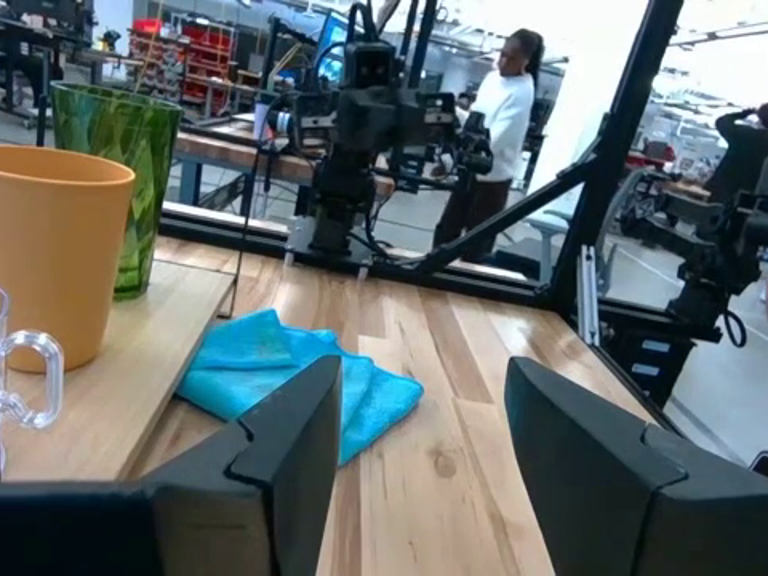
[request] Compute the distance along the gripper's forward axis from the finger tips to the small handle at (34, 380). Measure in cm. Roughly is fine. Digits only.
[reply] 17
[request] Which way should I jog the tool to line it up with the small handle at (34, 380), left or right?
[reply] left
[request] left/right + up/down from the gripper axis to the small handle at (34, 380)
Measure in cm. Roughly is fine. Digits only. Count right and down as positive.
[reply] -22, 10
